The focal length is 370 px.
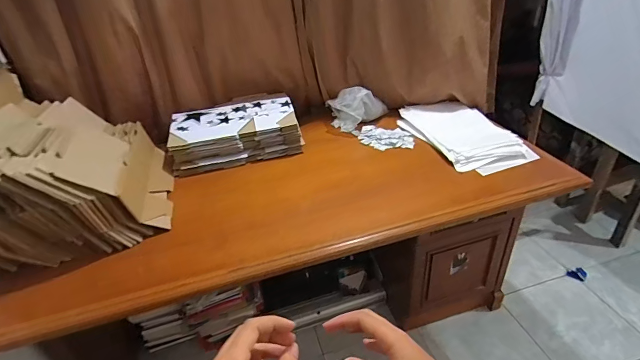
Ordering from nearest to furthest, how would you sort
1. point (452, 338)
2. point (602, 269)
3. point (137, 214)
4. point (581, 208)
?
point (137, 214) < point (452, 338) < point (602, 269) < point (581, 208)

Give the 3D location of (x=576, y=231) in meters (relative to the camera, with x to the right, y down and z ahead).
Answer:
(1.372, 0.274, 1.970)

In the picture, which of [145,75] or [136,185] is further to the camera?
[145,75]

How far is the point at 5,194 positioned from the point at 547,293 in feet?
6.360

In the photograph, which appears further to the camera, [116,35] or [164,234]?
[116,35]

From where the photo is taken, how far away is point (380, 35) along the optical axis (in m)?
1.356

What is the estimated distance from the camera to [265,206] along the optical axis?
1176 millimetres

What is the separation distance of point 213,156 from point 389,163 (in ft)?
2.005

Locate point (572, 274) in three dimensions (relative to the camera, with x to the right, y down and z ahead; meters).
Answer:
(1.180, 0.440, 1.722)

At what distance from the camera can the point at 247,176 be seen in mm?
1286

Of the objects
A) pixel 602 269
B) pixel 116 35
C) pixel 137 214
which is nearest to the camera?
pixel 137 214

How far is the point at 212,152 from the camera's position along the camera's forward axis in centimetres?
125.5

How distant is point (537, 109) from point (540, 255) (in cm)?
74.9

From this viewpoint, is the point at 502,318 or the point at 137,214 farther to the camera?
the point at 502,318

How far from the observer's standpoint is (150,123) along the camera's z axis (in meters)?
1.462

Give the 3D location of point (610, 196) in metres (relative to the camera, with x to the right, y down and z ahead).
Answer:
(1.497, 0.087, 1.899)

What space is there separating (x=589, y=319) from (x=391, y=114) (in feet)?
3.882

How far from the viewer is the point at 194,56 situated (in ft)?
4.414

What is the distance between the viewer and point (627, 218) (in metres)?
1.877

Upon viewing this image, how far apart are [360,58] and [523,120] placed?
1.591m

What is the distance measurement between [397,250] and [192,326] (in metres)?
0.884

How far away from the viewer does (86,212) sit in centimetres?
88.3

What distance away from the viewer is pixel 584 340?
1.448 m
